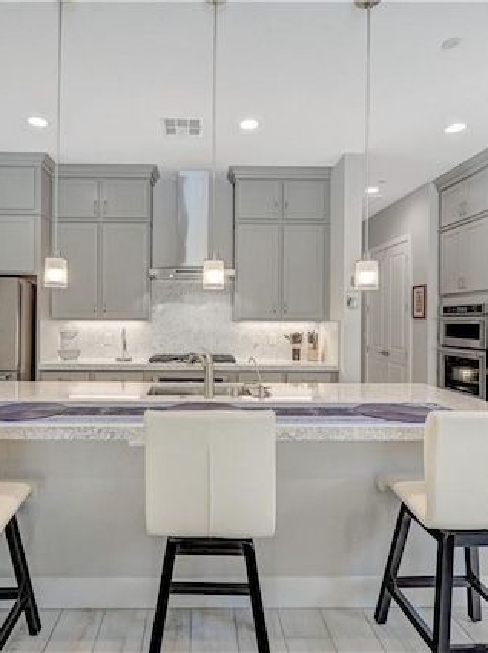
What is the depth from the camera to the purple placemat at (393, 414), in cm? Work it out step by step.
Opposite edges: (354, 408), (430, 411)
Actual span parallel to the image plane ≈ 34.7 cm
Apparent span = √((430 - 354)² + (411 - 408)²) = 76 px
Focal length ≈ 470 px
Depth = focal length × actual span / apparent span = 470 × 34.7 / 76 = 214.6 cm
